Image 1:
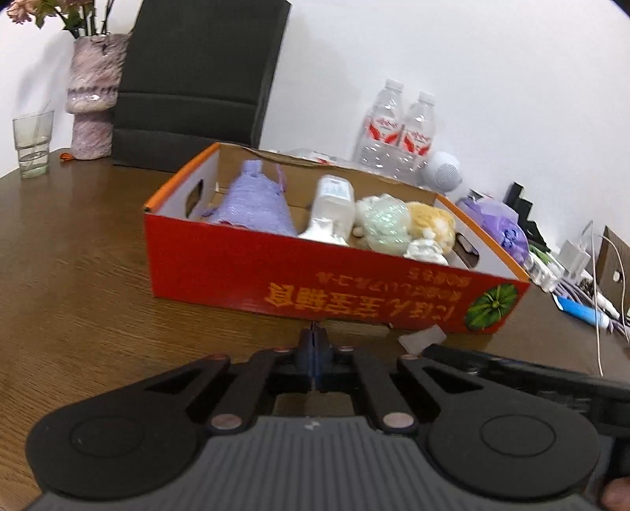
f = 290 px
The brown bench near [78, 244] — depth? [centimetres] 21.4 cm
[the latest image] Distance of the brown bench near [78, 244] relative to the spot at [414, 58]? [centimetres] 58.6 cm
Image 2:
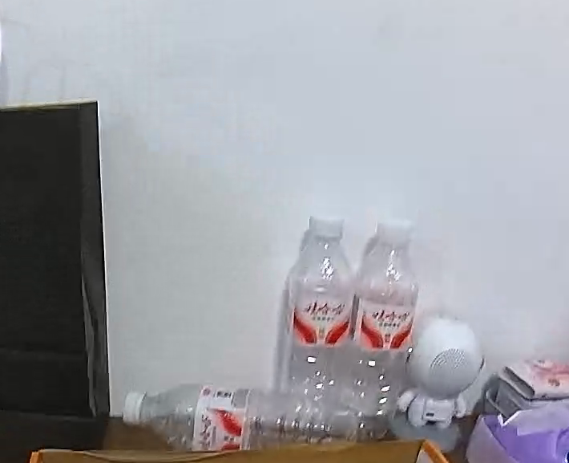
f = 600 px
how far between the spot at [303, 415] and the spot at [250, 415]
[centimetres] 4.9 cm
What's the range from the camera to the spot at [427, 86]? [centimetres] 56.9 cm
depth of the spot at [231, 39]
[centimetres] 53.2 cm
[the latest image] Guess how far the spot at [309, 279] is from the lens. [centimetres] 55.1 cm
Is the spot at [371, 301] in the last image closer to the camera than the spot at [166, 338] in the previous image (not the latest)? no
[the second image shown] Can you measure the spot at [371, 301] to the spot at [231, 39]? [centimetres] 27.3 cm
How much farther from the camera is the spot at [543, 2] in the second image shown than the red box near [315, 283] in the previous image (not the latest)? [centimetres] 37.1 cm
